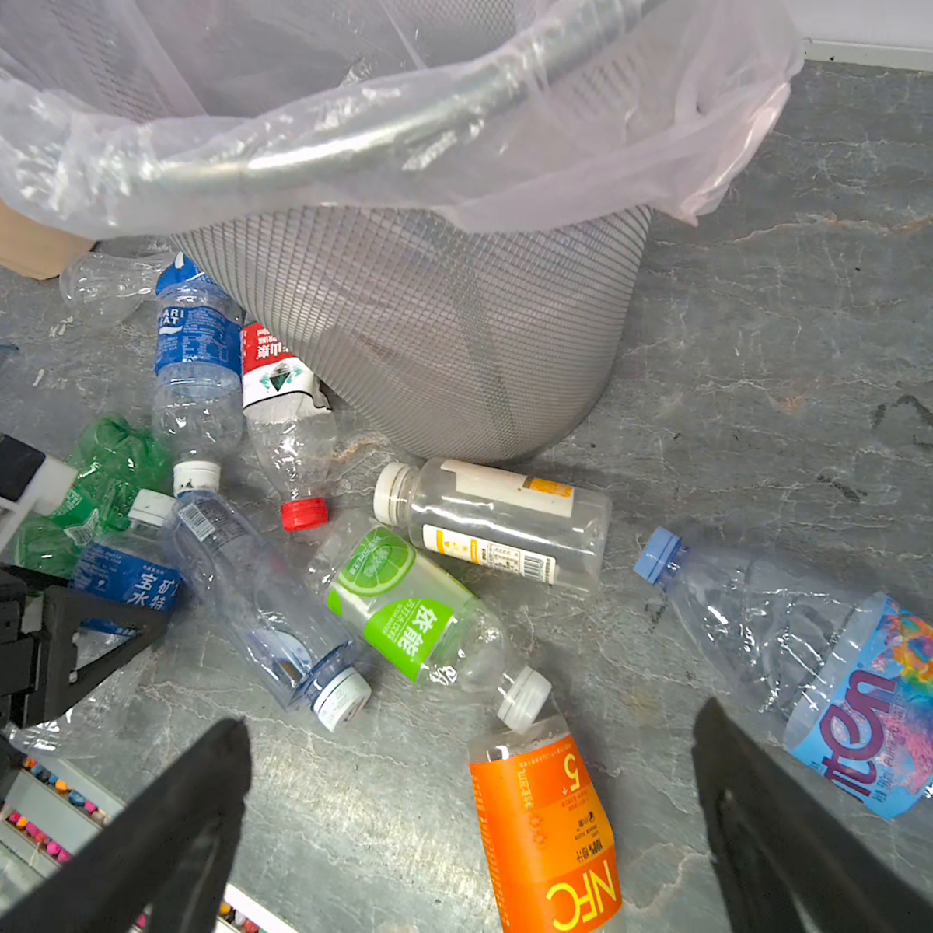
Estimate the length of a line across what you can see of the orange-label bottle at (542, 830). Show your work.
True span ≈ 6.6 cm
Endpoints: (483, 844), (607, 816)
Span in pixels = √((607 - 483)² + (844 - 816)²) = 127 px
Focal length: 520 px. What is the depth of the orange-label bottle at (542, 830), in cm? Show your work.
Depth = focal length × true span / span in pixels = 520 × 6.6 / 127 = 27.0 cm
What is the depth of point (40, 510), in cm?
31.1
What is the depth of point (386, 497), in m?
0.343
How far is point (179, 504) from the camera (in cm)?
36.4
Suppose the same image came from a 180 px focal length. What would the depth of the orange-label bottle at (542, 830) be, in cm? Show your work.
Depth = focal length × true span / span in pixels = 180 × 6.6 / 127 = 9.4 cm
